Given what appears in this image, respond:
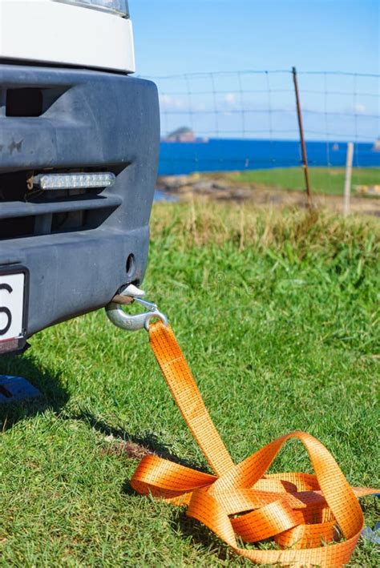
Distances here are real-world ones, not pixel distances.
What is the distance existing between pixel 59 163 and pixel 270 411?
5.87ft

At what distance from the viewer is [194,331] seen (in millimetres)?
4578

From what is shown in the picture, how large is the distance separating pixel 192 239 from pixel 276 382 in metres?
3.18

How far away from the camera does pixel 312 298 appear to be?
18.0ft

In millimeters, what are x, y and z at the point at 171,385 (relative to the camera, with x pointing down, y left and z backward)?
(325, 58, -2465)

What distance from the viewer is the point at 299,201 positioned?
791 centimetres

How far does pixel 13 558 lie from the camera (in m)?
2.13

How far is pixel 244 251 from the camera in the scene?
6.57 metres

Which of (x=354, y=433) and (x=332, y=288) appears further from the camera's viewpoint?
(x=332, y=288)

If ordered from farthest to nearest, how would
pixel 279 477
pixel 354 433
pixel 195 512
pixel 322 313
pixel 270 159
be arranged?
pixel 270 159 → pixel 322 313 → pixel 354 433 → pixel 279 477 → pixel 195 512

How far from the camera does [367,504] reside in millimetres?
2643

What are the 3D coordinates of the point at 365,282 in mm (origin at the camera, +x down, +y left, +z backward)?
(-12, -1314, -5801)

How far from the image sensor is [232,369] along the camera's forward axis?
4020 mm

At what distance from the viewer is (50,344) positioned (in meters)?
4.08

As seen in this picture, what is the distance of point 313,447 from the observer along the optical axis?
2.41 m

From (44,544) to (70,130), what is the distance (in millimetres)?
1171

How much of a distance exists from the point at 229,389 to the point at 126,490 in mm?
1178

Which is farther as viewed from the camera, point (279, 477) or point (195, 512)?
point (279, 477)

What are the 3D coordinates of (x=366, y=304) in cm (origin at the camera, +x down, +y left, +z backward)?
(14, -124, -543)

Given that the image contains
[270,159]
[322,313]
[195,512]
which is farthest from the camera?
[270,159]

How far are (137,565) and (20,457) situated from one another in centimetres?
75

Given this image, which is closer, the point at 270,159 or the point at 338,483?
the point at 338,483

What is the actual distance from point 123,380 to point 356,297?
8.36ft
